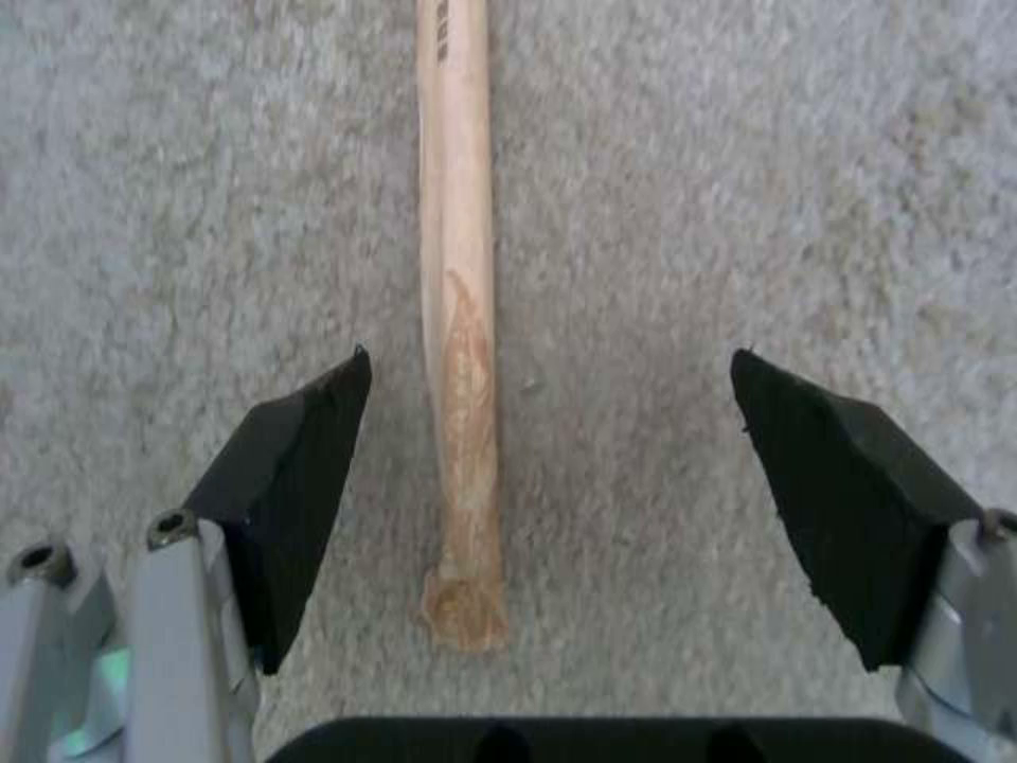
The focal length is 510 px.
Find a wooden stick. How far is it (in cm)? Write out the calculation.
Pixel: (458, 317)
Opposite edges: (421, 325), (493, 324)
Apparent size = sqrt((493 - 421)**2 + (325 - 324)**2) = 72 px
Real size ~ 1.8 cm
Depth = focal length * real size / apparent size = 510 * 1.8 / 72 = 12.8 cm
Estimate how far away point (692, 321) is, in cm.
12.9
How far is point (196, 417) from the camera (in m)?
0.127
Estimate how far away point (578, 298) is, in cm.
12.9
